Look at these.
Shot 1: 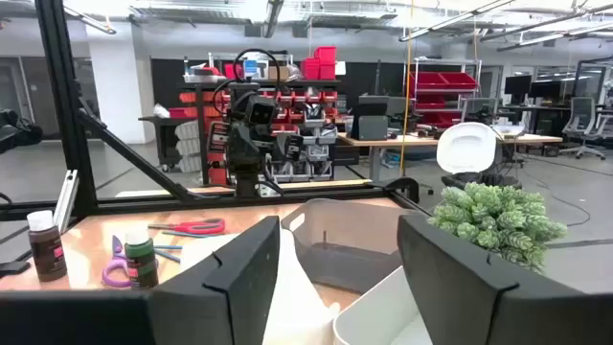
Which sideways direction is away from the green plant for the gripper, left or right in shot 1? left
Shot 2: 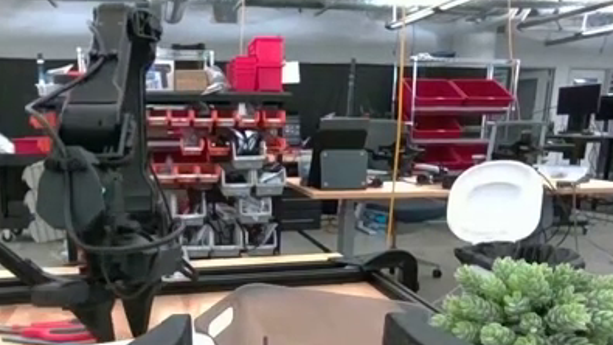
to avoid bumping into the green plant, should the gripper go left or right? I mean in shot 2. left
